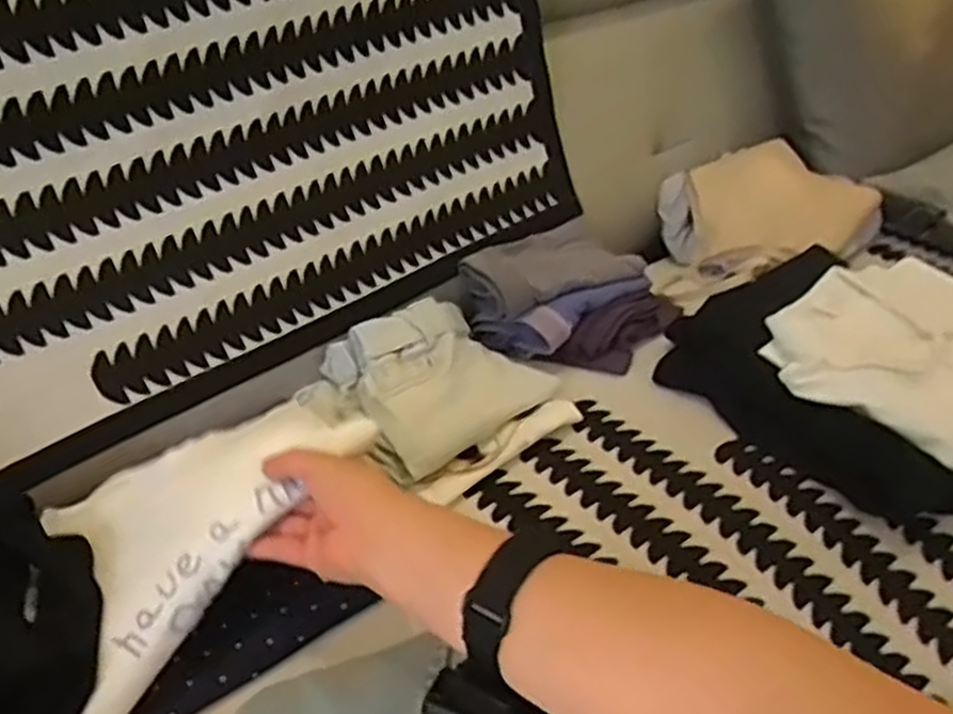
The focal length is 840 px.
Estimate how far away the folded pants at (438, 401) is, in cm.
73.0
